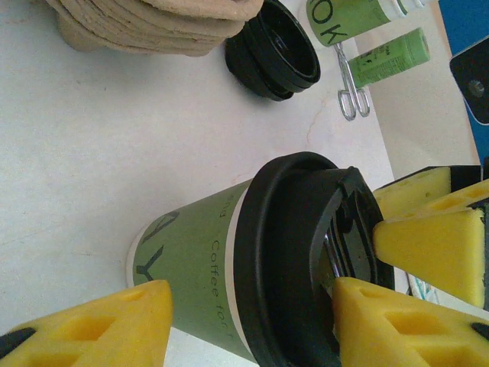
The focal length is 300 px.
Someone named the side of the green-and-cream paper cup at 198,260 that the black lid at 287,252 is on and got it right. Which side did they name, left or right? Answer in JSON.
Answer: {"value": "right"}
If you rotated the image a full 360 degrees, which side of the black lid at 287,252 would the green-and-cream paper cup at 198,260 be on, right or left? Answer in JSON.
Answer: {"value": "left"}
